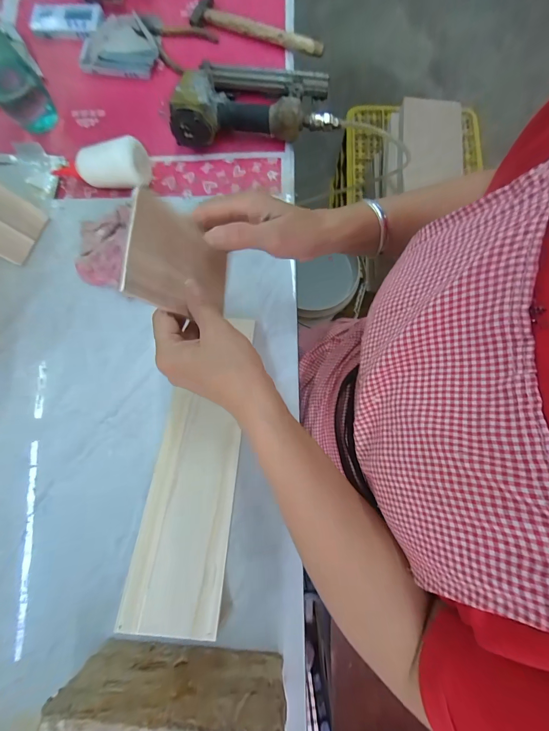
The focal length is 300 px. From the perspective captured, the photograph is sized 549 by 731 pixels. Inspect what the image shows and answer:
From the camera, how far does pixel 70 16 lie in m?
0.55

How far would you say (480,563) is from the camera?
149 millimetres

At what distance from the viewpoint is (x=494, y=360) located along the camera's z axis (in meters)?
0.17

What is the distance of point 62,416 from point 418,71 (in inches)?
82.28

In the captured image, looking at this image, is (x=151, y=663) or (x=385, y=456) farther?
(x=151, y=663)

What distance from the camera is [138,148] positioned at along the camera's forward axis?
44.4 cm

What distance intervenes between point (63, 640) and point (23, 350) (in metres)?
0.36

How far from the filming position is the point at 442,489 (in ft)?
0.55

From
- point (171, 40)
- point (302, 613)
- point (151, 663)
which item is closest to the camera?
point (151, 663)

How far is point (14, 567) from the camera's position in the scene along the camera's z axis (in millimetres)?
376

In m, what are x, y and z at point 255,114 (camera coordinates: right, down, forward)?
(-0.028, -0.381, 0.460)

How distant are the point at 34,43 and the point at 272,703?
103.3 centimetres

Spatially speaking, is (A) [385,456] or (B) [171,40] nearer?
(A) [385,456]

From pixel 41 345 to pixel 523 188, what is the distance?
0.54 m

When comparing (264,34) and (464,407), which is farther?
(264,34)

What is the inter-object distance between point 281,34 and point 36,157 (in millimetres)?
457

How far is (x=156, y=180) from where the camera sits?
49.5cm

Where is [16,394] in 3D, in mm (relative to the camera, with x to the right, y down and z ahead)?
(-350, 40, 412)

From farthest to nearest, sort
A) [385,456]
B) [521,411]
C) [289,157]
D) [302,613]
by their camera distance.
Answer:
[289,157] → [302,613] → [385,456] → [521,411]

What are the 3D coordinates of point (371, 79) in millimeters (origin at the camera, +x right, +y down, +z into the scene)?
(453, -1336, 1414)

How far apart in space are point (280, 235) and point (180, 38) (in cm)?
56.6

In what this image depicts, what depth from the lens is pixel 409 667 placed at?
18.6 cm

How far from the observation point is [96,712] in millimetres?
260
